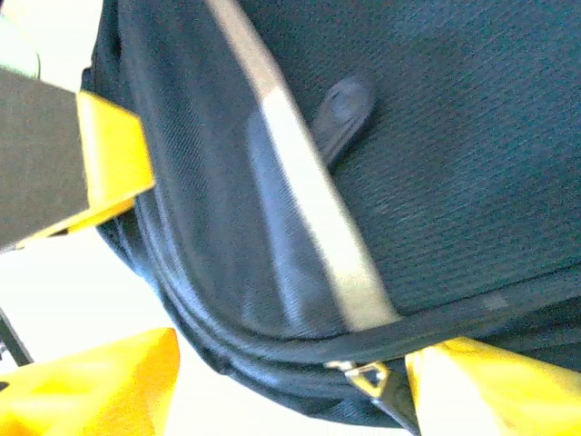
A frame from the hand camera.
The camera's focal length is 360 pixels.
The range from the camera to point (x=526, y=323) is 0.077 m.
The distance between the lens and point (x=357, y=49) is 0.092 m.
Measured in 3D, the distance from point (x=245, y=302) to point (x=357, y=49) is 0.074 m.
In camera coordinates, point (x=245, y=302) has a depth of 0.098 m.
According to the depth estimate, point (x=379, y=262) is 0.082 m from the camera.
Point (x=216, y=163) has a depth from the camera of 0.112 m.
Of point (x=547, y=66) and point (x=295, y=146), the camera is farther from point (x=295, y=146).
